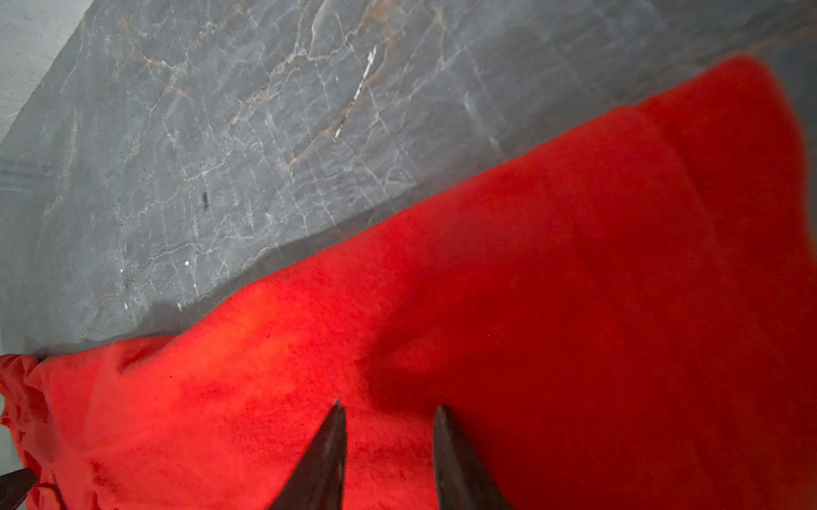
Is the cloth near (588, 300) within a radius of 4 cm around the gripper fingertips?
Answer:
No
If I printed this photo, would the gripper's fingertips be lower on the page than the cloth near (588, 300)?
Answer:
Yes
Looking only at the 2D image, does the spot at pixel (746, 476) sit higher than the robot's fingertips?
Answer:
No
